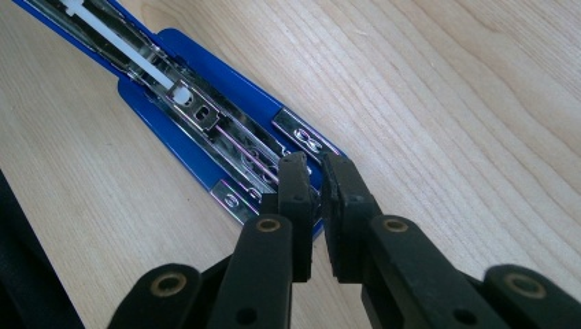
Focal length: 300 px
Is the distance from the camera to the surface at 40,229 smaller than the distance from the camera to the stapler at 206,114? Answer yes or no.
Answer:
no
So how far away from us is the counter at 444,103 in this picture? Report lengths in cm. Leave out the unit.
Answer:
14.4
Now determine: the surface at 29,191 or the surface at 217,188, which is farther from the camera?
Answer:
surface at 29,191
Calculate the distance from the stapler at 206,114 to the counter at 444,103. Report lengths in cm. Leave out the unit.
Answer:
11.4
Tell me the distance from the viewpoint to the surface at 104,73. Report lengths in cm. Leave out the unit.
Answer:
17.5
The surface at 506,102 vs the surface at 296,213: how much deeper into the scene is the first? Report lengths in cm. Leave out the unit.
Answer:
6.4
the depth at the surface at 528,47? Report lengths in cm. Leave out the unit.
Answer:
14.2
How far from the surface at 104,73 is the surface at 528,47? Report lengths in cm. Leave out the unit.
Answer:
22.7
